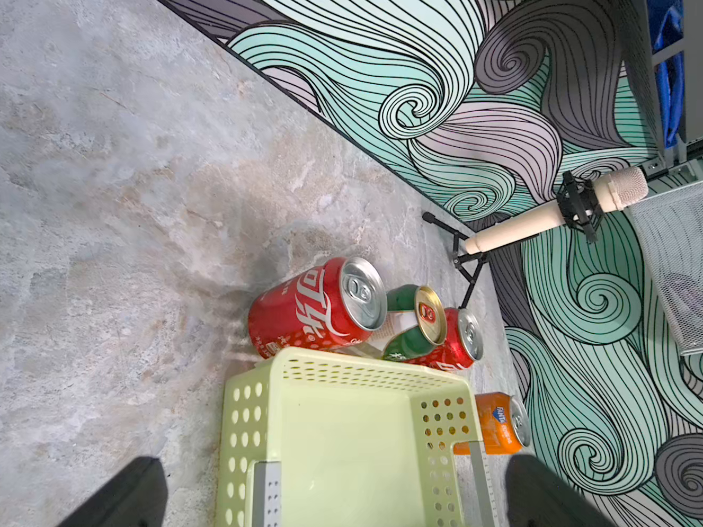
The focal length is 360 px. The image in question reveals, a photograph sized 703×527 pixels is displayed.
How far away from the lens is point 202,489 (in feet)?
0.80

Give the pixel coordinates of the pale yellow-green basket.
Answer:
(349, 371)

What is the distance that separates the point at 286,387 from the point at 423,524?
0.776ft

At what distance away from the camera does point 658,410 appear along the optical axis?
69.3cm

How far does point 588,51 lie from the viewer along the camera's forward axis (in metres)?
0.53

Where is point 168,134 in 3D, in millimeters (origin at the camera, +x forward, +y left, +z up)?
(314, 165, 108)

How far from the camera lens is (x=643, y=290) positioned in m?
0.75

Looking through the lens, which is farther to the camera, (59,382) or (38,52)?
(38,52)

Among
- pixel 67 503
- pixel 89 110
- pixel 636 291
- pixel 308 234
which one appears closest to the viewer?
pixel 67 503

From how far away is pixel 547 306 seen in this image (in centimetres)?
84.7

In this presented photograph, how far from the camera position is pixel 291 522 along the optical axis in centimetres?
28.5

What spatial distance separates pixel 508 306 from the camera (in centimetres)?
89.9

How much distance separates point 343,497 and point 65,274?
0.954 feet

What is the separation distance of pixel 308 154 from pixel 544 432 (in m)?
0.76

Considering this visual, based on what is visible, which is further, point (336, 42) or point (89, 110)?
point (336, 42)

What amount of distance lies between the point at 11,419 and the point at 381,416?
324 millimetres

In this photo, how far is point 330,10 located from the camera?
0.43 metres

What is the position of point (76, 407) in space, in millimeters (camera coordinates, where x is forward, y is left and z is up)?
(206, 167, -82)
